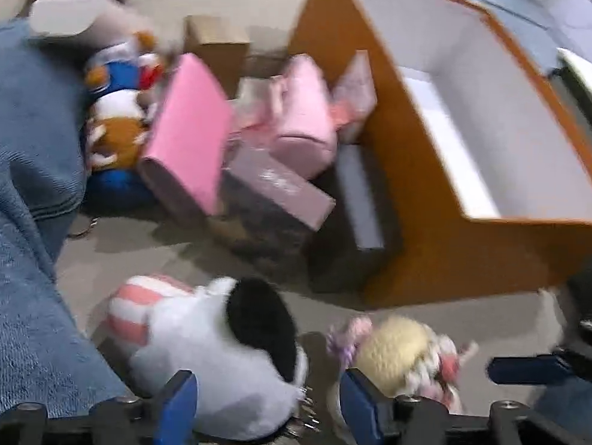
If y coordinates were measured upward from the bottom edge of the photo, which of the pink pouch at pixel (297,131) or the duck plush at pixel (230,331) would have the larger y? Return JSON. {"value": "the pink pouch"}
In which direction, left or right, would the orange box at pixel (503,196) travel across the frame if it were brought toward the middle? Return JSON. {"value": "left"}
Rotate the picture 90 degrees clockwise: which edge, bottom or top, is the orange box at pixel (503,196) now closer to? Return JSON. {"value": "bottom"}
Were the photo printed and hung upside down on a wall, which of the pink pouch or the duck plush would be seen nearer the floor? Return JSON. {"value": "the pink pouch"}
